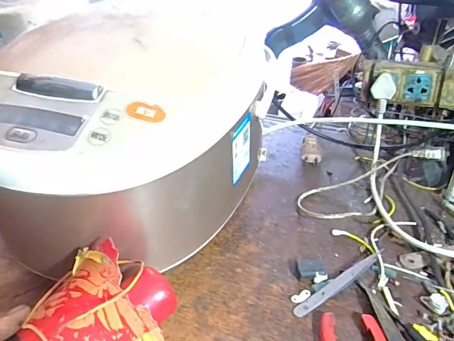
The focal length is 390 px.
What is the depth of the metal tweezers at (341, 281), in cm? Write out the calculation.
Opposite edges: (294, 314), (379, 254)
True size parallel to the image plane ≈ 10.6 cm
Size in pixels = √((379 − 294)² + (314 − 254)²) = 104 px
Distance = focal length × true size ÷ size in pixels = 390 × 10.6 ÷ 104 = 39.8 cm
